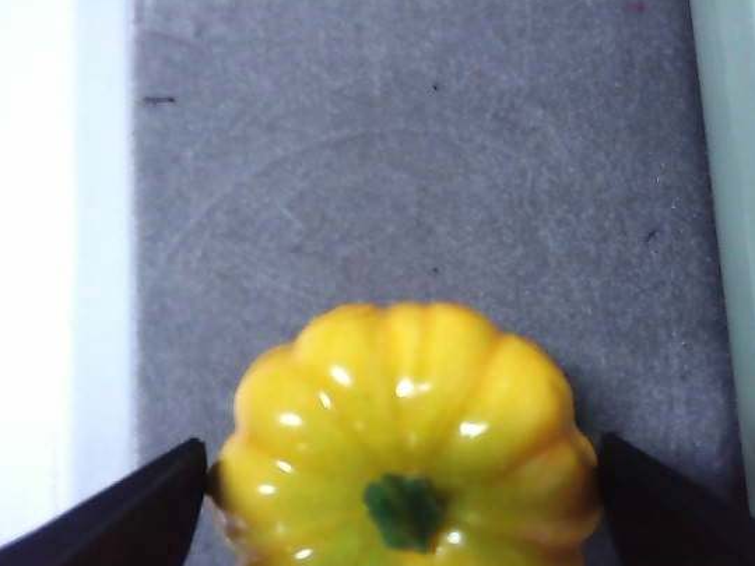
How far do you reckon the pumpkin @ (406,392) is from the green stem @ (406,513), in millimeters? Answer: Around 19 mm.
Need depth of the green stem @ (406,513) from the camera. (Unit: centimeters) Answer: Maybe 9.8 cm.
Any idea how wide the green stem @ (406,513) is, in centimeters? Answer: About 1.2 cm across.
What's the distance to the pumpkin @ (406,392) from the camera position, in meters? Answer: That's 0.105 m.
